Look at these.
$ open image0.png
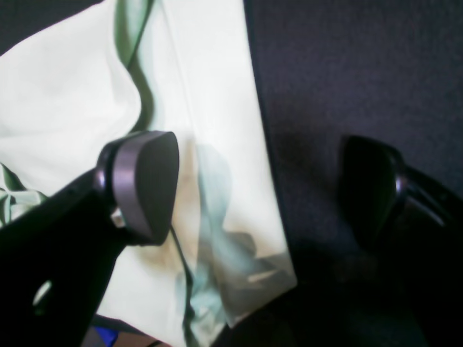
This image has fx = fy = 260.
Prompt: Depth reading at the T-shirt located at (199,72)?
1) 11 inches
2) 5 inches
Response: 2

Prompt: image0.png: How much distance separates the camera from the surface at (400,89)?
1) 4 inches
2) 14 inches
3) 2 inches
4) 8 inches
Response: 1

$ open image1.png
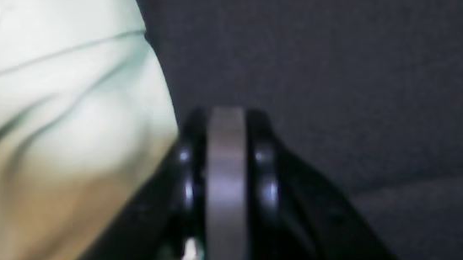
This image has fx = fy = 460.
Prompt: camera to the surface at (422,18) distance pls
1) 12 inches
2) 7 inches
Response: 2

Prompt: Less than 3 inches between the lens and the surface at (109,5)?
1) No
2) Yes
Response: 1

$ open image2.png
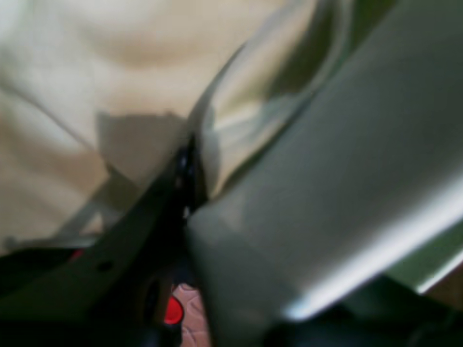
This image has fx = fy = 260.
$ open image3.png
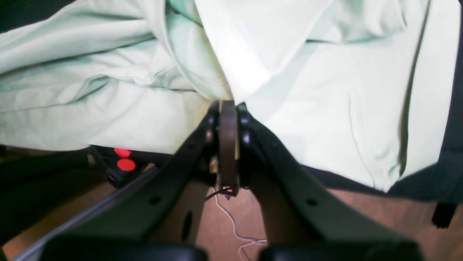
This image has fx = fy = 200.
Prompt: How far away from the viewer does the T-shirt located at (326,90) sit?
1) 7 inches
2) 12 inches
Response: 1

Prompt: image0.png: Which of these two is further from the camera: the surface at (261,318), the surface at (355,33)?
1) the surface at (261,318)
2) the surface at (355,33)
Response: 1

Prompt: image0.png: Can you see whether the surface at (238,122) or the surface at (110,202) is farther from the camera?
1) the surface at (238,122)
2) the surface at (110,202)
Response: 1

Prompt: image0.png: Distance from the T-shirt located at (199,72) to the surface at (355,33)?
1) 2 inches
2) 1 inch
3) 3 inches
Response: 3

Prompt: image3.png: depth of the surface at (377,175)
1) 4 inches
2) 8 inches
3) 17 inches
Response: 2

